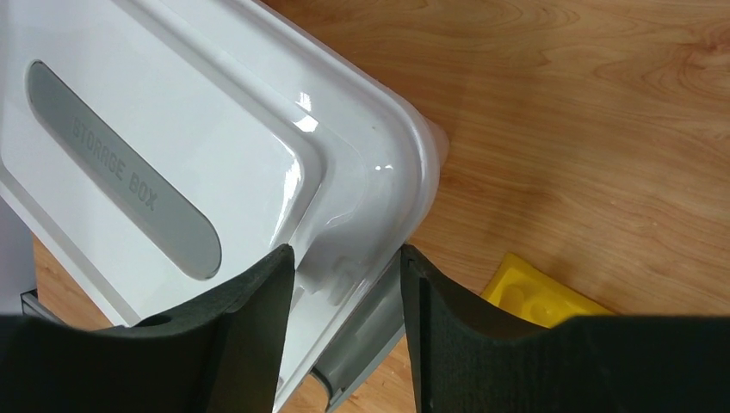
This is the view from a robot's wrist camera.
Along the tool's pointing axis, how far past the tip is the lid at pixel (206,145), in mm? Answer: about 36 millimetres
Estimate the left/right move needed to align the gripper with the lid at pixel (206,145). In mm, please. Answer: 59 millimetres to the left
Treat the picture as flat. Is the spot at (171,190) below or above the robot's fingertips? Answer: above
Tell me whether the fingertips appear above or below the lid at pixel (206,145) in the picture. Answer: below
